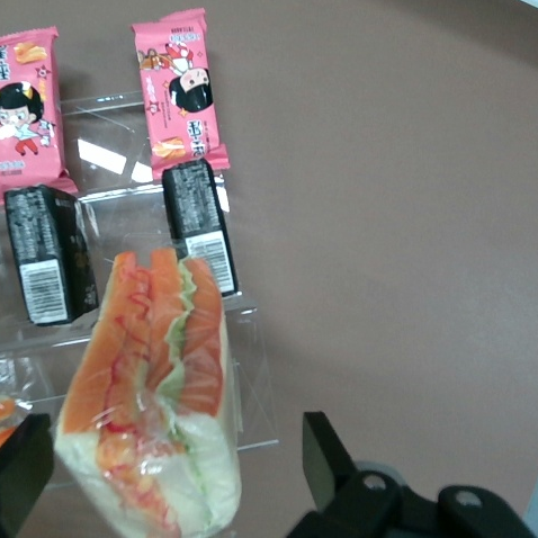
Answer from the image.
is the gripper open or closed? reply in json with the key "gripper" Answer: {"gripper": "open"}
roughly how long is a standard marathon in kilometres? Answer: about 42 km
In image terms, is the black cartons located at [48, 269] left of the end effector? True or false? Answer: true
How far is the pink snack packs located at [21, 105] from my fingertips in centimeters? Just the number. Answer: 24.6
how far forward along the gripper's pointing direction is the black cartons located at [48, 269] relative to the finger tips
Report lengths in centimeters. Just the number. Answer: 7.3
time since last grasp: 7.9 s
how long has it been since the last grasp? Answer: 7.9 seconds
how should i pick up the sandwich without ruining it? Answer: gently, without squeezing it
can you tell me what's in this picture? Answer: a wrapped sandwich, black packages with barcodes and pink snack packs sit on a clear stepped stand on a brownish-grey surface, with dark gripper jaws at the bottom.
